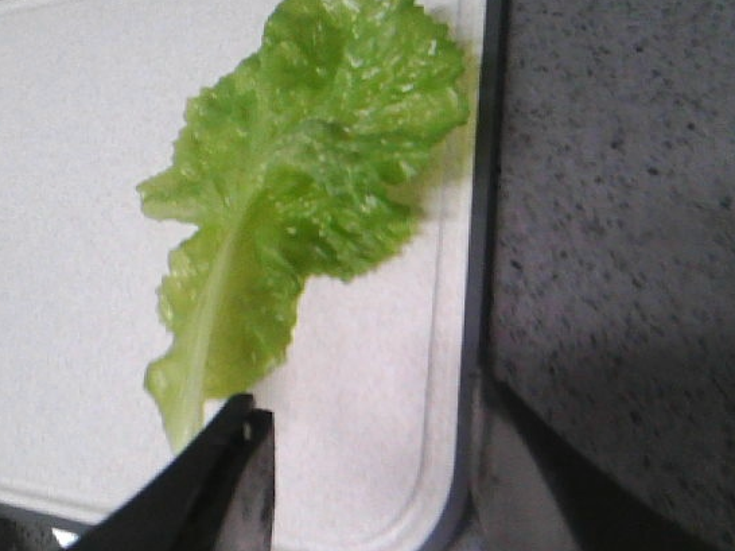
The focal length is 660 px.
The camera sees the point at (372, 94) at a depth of 0.218 m.
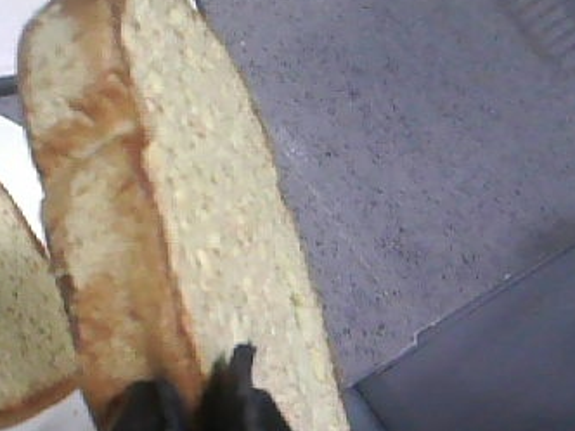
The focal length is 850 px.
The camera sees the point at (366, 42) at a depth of 0.572 m.
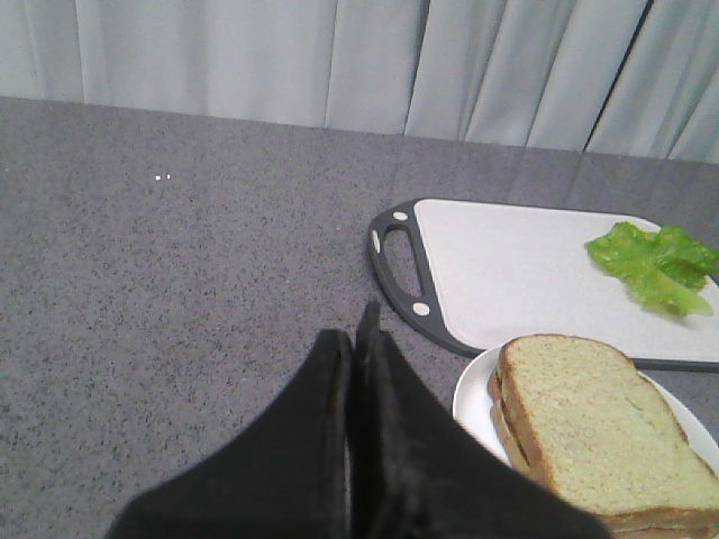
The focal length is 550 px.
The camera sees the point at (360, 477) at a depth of 0.098 m.
